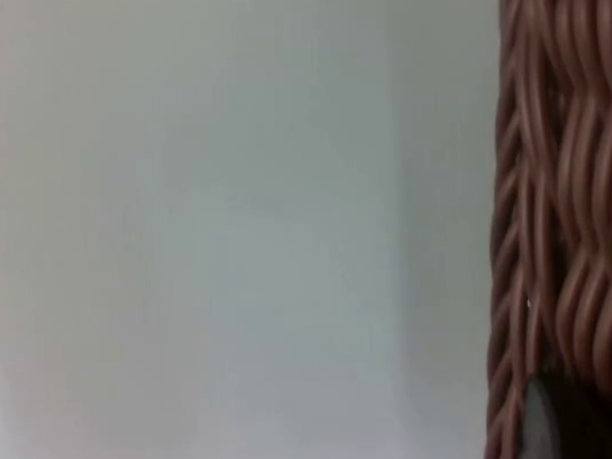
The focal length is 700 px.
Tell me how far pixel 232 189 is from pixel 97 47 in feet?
0.20

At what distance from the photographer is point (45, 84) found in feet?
0.71

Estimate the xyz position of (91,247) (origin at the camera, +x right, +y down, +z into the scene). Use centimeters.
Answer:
(-6.9, 0.6, 22.9)

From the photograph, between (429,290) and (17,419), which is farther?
(429,290)

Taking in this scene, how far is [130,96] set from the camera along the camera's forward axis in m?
0.23

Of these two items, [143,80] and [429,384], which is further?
[429,384]

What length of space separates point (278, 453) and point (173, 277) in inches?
3.12

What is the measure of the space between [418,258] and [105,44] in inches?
5.44

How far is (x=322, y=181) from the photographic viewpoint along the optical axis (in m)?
0.26

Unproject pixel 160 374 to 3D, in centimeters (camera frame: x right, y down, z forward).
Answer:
(-5.0, 5.0, 24.5)

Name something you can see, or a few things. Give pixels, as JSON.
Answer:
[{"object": "woven wall", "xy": [581, 170]}]

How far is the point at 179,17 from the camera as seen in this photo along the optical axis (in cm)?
23.2

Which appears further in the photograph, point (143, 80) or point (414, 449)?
point (414, 449)

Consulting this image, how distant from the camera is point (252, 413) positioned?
26.0 centimetres

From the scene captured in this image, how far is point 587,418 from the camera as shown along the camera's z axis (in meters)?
0.12

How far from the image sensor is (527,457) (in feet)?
0.37

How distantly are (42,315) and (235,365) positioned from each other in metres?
0.07

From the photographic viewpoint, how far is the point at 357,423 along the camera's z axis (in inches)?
10.92
